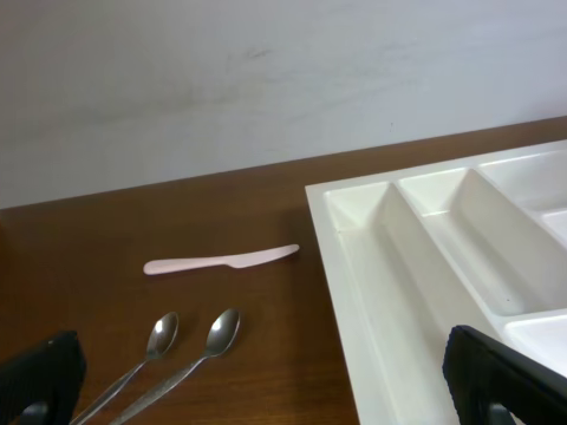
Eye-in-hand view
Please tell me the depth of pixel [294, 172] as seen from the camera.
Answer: In this image, the depth of pixel [294, 172] is roughly 58.4 cm.
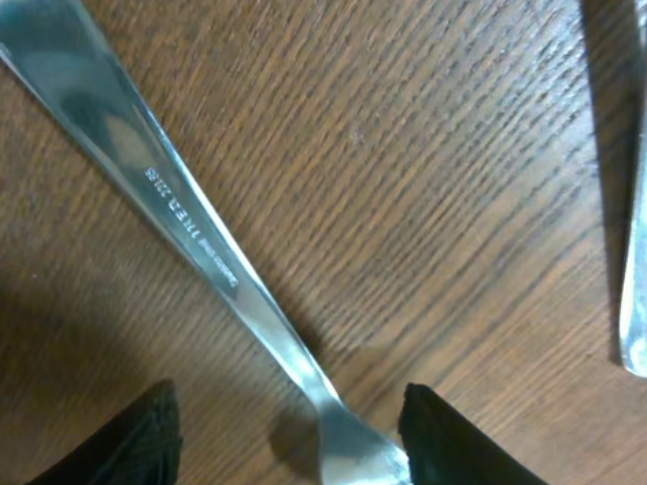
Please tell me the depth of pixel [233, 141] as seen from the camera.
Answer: In this image, the depth of pixel [233, 141] is roughly 9.0 cm.
